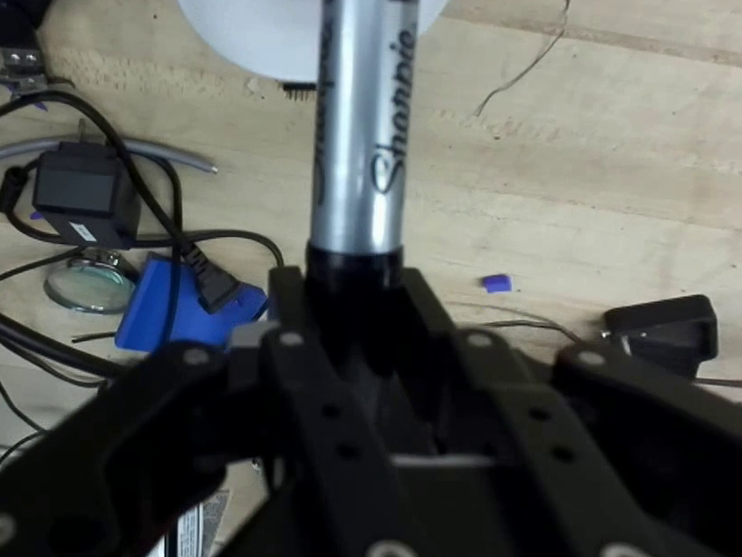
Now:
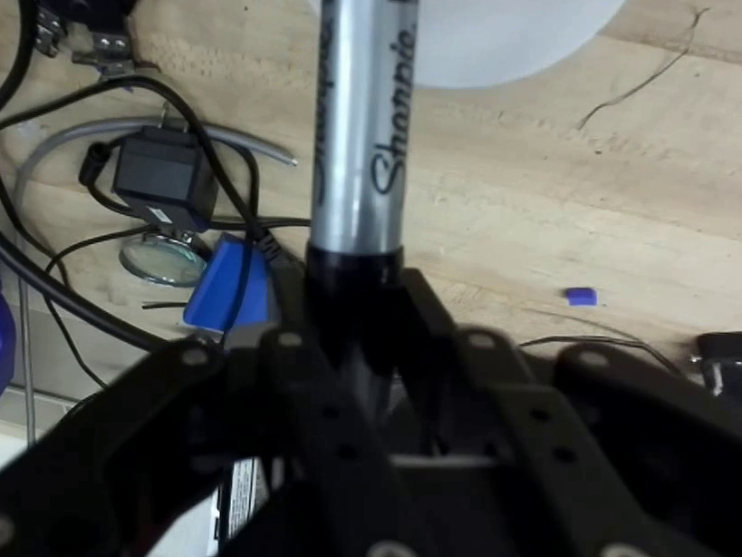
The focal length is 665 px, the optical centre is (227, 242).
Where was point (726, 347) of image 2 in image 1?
[630, 320]
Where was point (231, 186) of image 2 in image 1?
[154, 200]
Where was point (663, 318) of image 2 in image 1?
[572, 298]
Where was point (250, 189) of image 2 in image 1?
[173, 202]
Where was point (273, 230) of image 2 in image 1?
[199, 244]
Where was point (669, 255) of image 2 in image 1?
[570, 234]
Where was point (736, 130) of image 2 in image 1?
[613, 106]
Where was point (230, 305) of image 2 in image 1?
[162, 326]
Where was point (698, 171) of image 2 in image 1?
[586, 149]
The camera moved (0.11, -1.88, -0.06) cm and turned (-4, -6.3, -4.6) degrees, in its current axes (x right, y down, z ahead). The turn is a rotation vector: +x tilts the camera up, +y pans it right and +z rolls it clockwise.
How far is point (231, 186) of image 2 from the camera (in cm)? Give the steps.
In image 1: (154, 200)
Lens distortion: small
Corrected for the turn = (154, 200) rotated by (4, 6.3, 4.6) degrees = (233, 151)
Parallax in y = 151 - 186 = -35 px
Pixels from centre = 151 - 242 = -91 px
Depth = (focal length * move down - pixels from centre * move ahead) / parallax = (665 * (-1.88) - (-91) * (-0.06)) / (-35) = (-1250.2 - 5.46) / (-35) = -1255.66 / (-35) = 35.9 cm
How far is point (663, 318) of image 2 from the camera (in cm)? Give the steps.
In image 1: (572, 298)
Lens distortion: small
Corrected for the turn = (572, 298) rotated by (4, 6.3, 4.6) degrees = (664, 286)
Parallax in y = 286 - 318 = -32 px
Pixels from centre = 286 - 242 = 44 px
Depth = (focal length * move down - pixels from centre * move ahead) / parallax = (665 * (-1.88) - 44 * (-0.06)) / (-32) = (-1250.2 - (-2.64)) / (-32) = -1247.56 / (-32) = 39.0 cm
